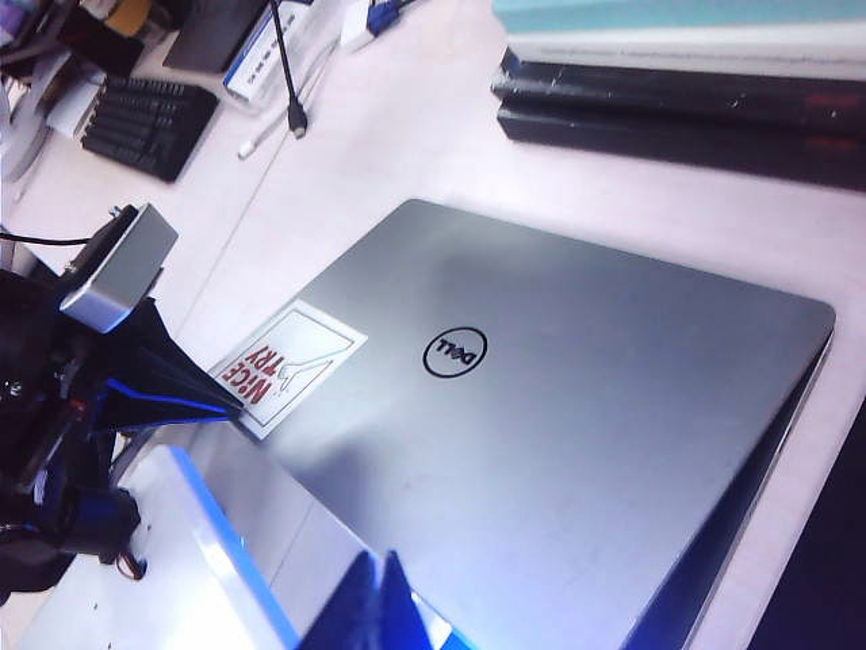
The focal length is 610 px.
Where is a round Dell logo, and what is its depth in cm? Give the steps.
Position in the image: (455, 352)
Edge pixels: (424, 352), (485, 352)
Apparent span = 485 − 424 = 61 px
Physical span ≈ 4.0 cm
Depth = focal length × physical span / apparent span = 610 × 4.0 / 61 = 40.0 cm
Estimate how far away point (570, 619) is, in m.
0.262
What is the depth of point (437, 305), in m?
0.410
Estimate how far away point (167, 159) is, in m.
0.811
